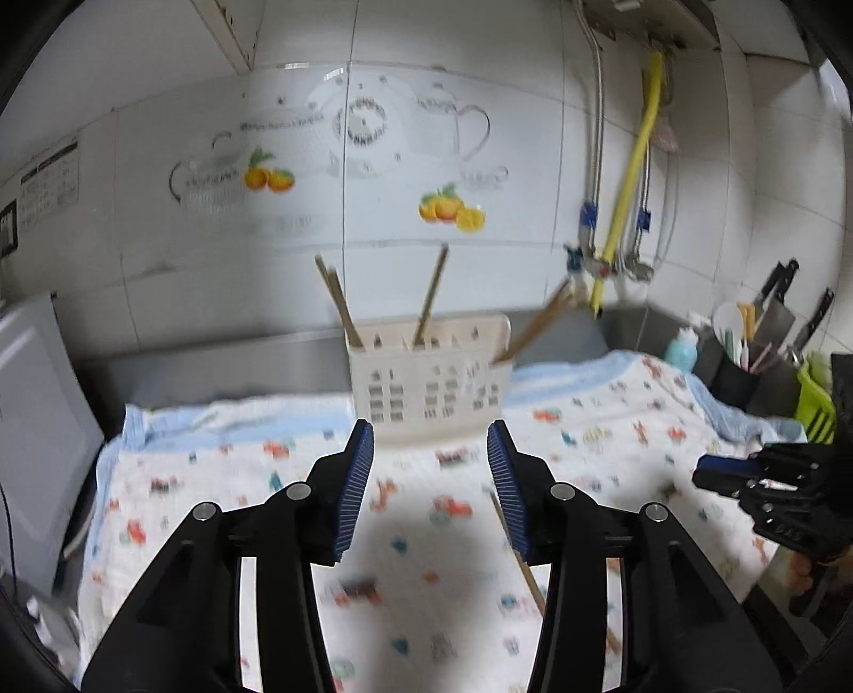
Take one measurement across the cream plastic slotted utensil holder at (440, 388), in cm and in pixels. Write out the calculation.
Physical size ~ 18.7 cm
Edges: (352, 385), (510, 373)
Size in the image = sqrt((510 - 352)**2 + (385 - 373)**2) = 158 px
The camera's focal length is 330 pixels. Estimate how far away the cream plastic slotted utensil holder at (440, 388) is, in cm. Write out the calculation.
Depth = focal length * physical size / size in the image = 330 * 18.7 / 158 = 39.1 cm
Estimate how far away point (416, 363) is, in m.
0.34
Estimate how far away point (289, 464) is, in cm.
35.3
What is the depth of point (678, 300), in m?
0.56
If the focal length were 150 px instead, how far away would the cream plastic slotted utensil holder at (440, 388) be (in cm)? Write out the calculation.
Depth = focal length * physical size / size in the image = 150 * 18.7 / 158 = 17.8 cm
